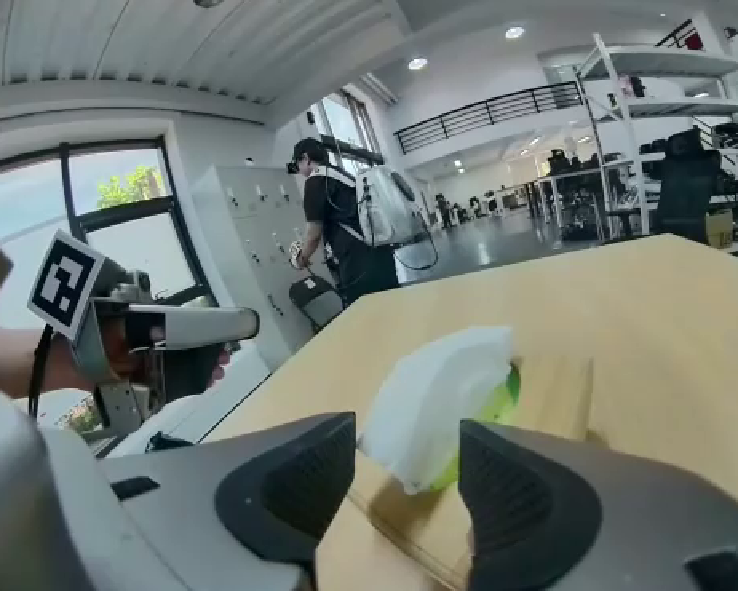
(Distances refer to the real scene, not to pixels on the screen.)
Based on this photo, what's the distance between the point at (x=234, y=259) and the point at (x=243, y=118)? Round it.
1.7 meters
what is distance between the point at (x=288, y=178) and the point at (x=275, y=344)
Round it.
1.5 meters
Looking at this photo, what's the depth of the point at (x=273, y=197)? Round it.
2.0 meters
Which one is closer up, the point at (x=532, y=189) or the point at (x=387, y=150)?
The point at (x=532, y=189)
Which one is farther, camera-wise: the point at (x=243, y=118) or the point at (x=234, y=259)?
The point at (x=243, y=118)
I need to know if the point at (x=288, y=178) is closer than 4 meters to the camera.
Yes
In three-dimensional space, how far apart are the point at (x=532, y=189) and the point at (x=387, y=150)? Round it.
3.0 meters
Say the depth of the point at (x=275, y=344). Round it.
1.9 meters
